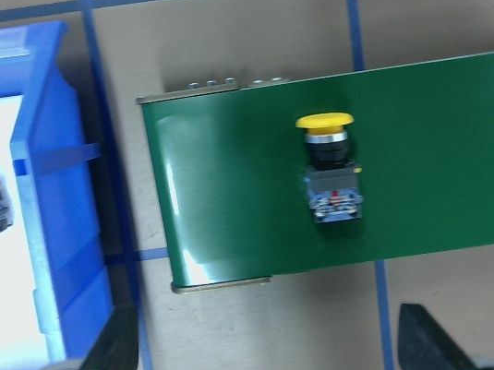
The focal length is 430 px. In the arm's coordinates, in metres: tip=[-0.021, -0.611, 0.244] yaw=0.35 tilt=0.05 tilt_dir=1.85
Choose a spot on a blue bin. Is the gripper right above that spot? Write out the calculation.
Blue bin: at (7, 61)
Spot straight below the gripper: (255, 217)
Offset right in the picture ≈ -0.189 m
Offset up in the picture ≈ 0.127 m
Picture right, in the arm's axes = (cos(yaw), sin(yaw)) = (cos(0.35), sin(0.35)) = (0.939, 0.343)
Picture up, in the arm's axes = (-sin(yaw), cos(yaw)) = (-0.343, 0.939)
Move = offset right * picture right + offset up * picture up = -0.189 * (0.939, 0.343) + 0.127 * (-0.343, 0.939) = (-0.221, 0.054) m
New position = tip + move = (-0.021, -0.611) + (-0.221, 0.054) = (-0.242, -0.557) m
Length of the move = sqrt((-0.221)^2 + 0.054^2) = 0.228 m
Lined up (within 0.02 m)? 0.228 >= 0.02, so no
